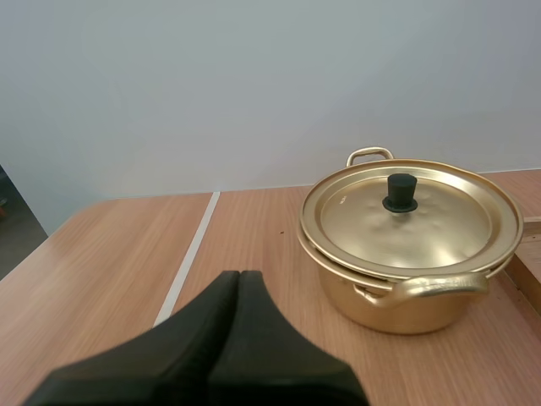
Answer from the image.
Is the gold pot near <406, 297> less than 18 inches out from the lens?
yes

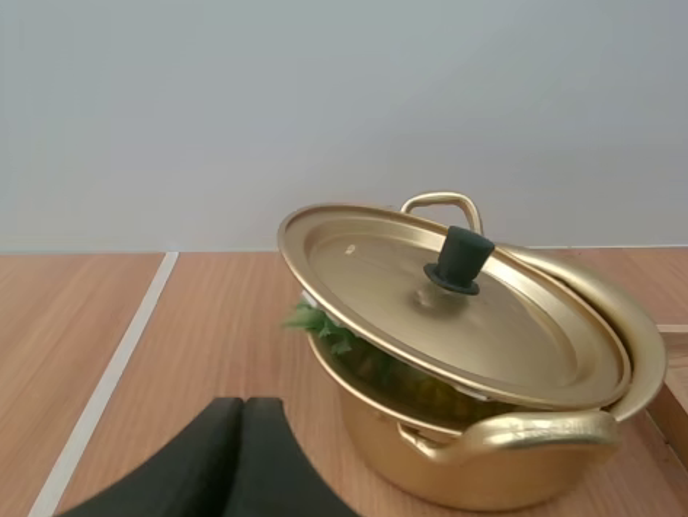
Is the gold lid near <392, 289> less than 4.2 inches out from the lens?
no

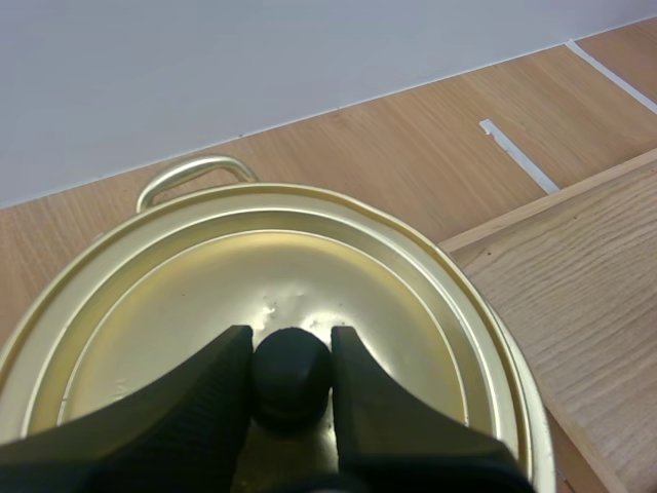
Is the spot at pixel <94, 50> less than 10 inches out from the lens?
yes

